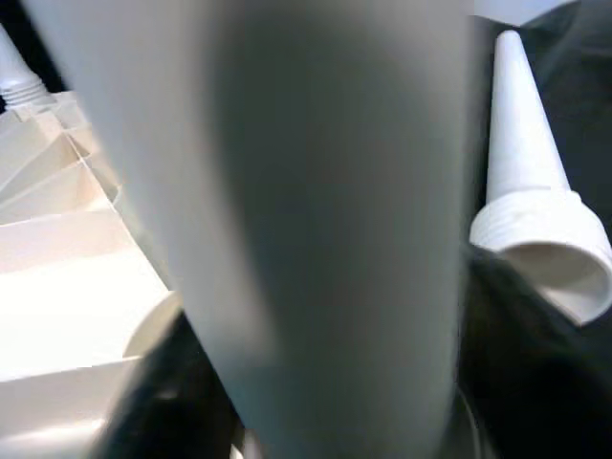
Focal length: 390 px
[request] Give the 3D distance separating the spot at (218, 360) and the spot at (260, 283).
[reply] approximately 1.5cm
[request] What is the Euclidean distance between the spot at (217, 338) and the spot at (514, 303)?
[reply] approximately 4.8cm
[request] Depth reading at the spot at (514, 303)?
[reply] approximately 6.4cm
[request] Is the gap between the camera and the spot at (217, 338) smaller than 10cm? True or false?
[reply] true
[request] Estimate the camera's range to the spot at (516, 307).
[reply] approximately 6.3cm
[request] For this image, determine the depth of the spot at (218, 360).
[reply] approximately 6.0cm
